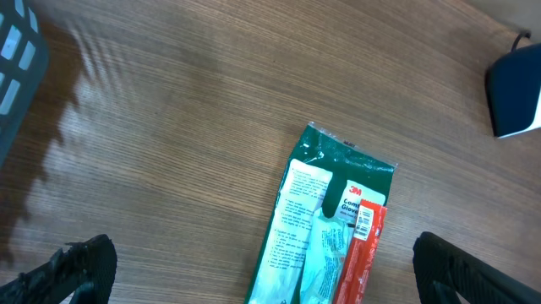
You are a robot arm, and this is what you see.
Q: Would the long red packet at (373, 211) mostly fit inside a crop of the image's left half?
A: No
Q: Sideways bump of the package at (335, 176) with the gripper: trailing edge is left or right, camera view?
A: Left
